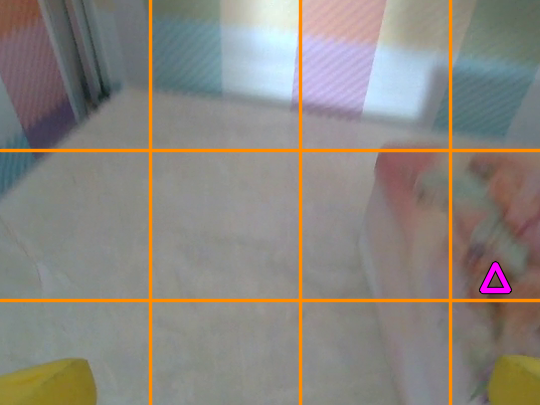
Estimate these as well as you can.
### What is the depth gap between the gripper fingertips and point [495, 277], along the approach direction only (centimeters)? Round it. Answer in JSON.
{"answer_cm": 9}

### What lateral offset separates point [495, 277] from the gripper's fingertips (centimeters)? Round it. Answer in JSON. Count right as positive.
{"right_cm": 10}

